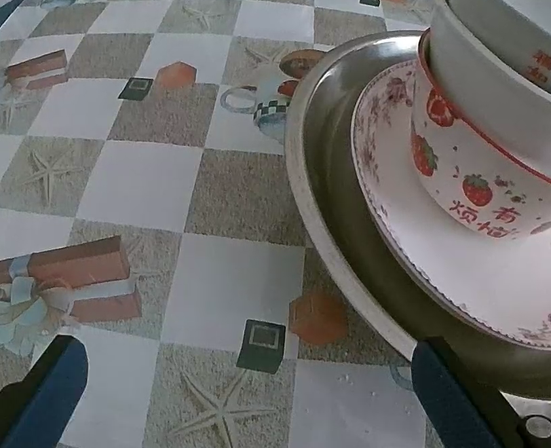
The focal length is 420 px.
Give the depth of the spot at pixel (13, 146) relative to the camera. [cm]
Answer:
24.8
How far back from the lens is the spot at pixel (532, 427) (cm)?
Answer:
6.5
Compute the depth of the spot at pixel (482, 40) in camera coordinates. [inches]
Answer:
4.7
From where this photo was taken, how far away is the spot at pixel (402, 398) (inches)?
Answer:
7.3
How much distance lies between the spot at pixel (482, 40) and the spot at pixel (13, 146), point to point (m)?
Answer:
0.285
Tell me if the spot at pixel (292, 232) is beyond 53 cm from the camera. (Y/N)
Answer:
N
